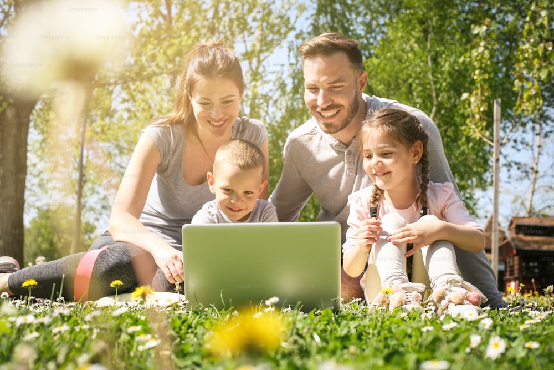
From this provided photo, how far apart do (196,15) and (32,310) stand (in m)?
9.39

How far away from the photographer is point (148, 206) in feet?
13.4

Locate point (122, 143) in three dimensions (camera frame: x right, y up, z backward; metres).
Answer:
(-4.15, 1.11, -13.77)

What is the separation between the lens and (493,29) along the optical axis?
7.20 meters

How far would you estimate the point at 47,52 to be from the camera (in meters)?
9.90

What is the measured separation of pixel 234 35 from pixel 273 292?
9.51 meters

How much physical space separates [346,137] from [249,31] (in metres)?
7.89

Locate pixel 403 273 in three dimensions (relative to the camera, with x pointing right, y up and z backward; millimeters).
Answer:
(696, -488, -2822)

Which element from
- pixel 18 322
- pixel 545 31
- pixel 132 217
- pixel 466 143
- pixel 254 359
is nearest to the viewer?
pixel 254 359

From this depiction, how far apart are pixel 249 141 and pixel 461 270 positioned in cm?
175

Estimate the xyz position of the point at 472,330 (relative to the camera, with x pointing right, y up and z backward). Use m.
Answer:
(0.67, -0.50, -1.77)

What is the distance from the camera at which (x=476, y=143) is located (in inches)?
453

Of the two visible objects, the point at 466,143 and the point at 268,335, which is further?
the point at 466,143

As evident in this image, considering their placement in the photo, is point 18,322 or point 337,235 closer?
point 18,322

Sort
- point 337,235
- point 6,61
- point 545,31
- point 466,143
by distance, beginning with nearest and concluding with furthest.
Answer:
1. point 337,235
2. point 545,31
3. point 6,61
4. point 466,143

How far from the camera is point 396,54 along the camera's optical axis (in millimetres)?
12172

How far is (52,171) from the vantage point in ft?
42.3

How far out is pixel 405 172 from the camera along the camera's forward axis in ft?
10.8

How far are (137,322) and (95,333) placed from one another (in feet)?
0.61

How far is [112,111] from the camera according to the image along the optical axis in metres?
12.2

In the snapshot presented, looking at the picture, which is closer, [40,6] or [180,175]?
[180,175]

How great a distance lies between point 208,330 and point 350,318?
596 millimetres

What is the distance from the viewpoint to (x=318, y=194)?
14.0 feet
